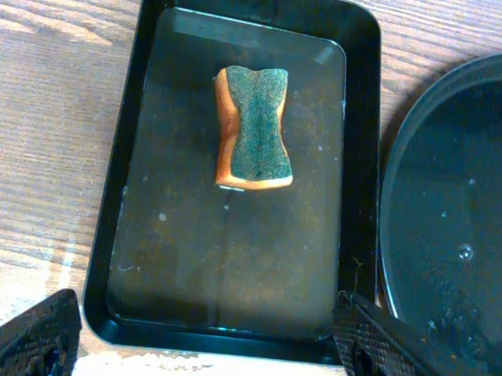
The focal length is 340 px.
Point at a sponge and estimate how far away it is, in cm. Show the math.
Position in the image: (252, 163)
Edges: (254, 71), (254, 189)
Size in the image = 189 - 71 = 118 px
Physical size ~ 8.9 cm
Depth = focal length * physical size / size in the image = 340 * 8.9 / 118 = 25.6 cm
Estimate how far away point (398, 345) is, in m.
0.065
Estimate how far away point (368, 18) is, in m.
0.267
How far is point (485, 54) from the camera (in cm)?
33.2
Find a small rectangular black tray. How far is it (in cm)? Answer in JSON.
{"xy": [336, 21], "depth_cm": 28.3}
